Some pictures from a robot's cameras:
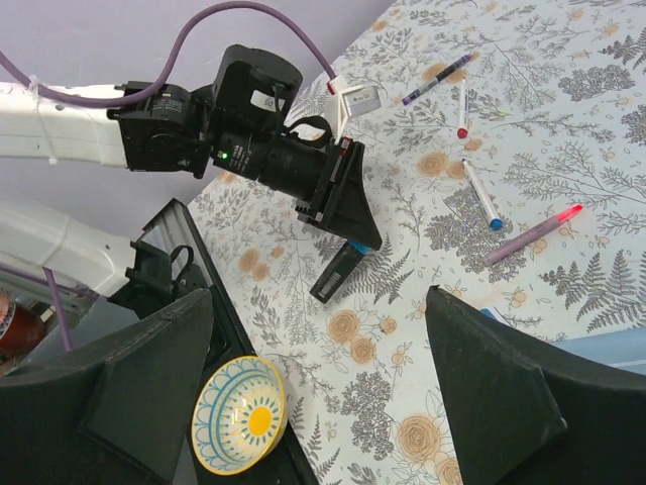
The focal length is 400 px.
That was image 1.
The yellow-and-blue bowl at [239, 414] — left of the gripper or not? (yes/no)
yes

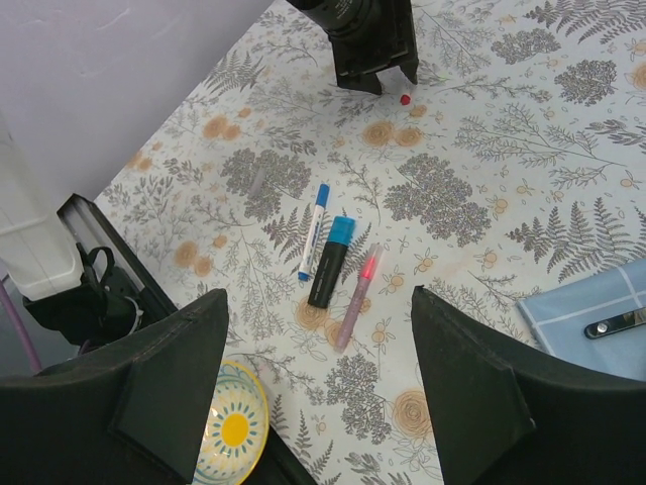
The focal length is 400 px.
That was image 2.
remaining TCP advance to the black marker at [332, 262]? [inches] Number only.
7.3

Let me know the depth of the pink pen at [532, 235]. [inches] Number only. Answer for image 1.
15.6

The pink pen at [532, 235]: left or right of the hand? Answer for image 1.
right

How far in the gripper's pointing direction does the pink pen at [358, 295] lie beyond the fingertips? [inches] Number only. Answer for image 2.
5.7

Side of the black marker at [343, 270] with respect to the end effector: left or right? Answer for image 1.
right

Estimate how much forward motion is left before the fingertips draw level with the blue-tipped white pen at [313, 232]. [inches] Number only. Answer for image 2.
9.1

